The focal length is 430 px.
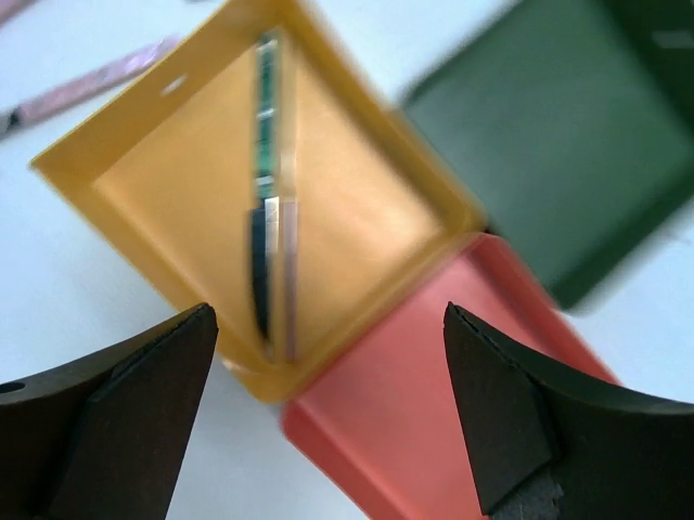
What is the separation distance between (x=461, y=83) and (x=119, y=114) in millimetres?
238

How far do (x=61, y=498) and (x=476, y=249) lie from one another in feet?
0.90

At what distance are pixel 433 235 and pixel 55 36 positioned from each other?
0.996 ft

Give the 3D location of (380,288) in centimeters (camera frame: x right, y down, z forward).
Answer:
(2.5, 1.7, 32.2)

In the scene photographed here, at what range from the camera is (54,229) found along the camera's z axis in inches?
11.85

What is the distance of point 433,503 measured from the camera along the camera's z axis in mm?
340

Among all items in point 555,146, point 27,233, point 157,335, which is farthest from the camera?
point 555,146

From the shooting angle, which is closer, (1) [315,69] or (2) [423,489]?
(1) [315,69]

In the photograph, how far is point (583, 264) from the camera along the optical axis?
1.053ft

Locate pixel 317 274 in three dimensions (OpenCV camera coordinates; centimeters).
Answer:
(-2.3, 0.6, 32.0)

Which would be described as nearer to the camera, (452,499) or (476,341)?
(476,341)

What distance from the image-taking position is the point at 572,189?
33.5 centimetres

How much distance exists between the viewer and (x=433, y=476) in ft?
1.11

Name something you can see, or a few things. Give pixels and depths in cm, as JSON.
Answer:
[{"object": "red tray", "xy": [434, 391], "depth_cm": 33.5}, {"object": "yellow-orange tray", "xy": [162, 207], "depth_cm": 30.6}, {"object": "dark green tray", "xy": [552, 141], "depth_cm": 33.1}]

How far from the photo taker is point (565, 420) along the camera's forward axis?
2.66 inches

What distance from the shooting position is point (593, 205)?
33.7cm

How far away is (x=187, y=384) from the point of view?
12.2 cm

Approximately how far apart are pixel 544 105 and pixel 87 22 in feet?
1.12
